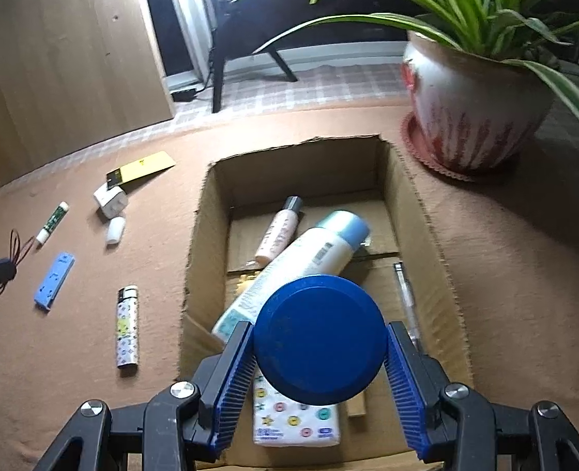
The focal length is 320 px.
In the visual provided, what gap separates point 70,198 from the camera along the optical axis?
0.427m

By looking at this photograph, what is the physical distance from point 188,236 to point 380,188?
0.670 ft

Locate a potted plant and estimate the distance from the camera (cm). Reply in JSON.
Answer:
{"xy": [477, 109], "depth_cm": 22.3}

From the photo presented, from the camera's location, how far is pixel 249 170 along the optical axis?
0.299 m

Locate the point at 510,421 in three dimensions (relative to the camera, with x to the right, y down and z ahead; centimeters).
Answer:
(5.7, 4.9, 5.9)

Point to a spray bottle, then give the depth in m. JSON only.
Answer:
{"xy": [311, 250], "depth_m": 0.238}

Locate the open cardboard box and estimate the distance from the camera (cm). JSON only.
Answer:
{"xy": [200, 250], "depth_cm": 24.6}

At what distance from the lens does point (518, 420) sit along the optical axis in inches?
2.29

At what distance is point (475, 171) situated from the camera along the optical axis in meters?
0.301

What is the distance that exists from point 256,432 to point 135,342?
0.148 m

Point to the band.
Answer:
(19, 245)

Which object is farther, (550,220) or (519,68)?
(550,220)

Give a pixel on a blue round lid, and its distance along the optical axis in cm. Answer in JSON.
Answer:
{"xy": [317, 354], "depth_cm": 10.8}

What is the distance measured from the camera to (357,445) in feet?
0.599

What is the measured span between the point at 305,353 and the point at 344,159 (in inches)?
8.69

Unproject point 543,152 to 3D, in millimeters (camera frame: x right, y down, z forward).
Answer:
(337, -117, 320)

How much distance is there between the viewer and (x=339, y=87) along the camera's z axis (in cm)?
47.2

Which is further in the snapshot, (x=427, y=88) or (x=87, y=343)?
(x=87, y=343)

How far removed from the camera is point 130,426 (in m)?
0.066

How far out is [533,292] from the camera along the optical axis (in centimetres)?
22.2

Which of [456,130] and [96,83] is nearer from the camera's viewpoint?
[456,130]

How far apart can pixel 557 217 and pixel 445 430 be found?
13.04 inches
